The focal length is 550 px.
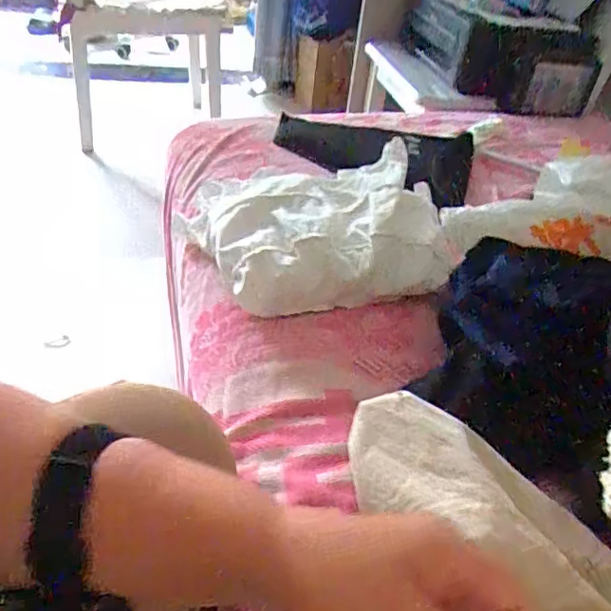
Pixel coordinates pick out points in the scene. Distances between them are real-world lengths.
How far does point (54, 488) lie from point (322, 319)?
33.6 cm

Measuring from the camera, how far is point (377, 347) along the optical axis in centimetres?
55.7

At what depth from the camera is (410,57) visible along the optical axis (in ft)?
4.510

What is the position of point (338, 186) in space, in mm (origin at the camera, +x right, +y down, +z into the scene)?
(41, -151, 701)

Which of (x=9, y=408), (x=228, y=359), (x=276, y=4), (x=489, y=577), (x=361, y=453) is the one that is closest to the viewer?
(x=489, y=577)

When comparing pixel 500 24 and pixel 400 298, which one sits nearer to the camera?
pixel 400 298

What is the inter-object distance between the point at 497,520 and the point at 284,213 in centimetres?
38.8

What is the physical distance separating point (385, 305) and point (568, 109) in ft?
2.574

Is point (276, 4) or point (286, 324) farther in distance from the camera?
point (276, 4)

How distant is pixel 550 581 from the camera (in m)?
0.321

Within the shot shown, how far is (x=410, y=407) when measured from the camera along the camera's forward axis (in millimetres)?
402

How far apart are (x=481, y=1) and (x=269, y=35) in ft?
3.301

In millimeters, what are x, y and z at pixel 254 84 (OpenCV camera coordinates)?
(-203, -883, 2216)

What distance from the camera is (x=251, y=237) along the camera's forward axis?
581 mm

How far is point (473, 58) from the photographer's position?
3.781 ft

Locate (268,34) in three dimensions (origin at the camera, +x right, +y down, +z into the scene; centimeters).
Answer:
(-13.1, -96.8, 197.8)

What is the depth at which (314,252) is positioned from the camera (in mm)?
576

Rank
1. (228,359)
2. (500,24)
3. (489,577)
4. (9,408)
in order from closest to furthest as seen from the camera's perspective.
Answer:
(489,577)
(9,408)
(228,359)
(500,24)

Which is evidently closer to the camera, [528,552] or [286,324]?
[528,552]

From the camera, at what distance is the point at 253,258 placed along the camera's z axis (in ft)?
1.841

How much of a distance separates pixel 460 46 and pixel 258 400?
947 millimetres

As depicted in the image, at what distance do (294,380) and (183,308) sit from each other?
214mm

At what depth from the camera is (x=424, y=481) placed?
0.361 m
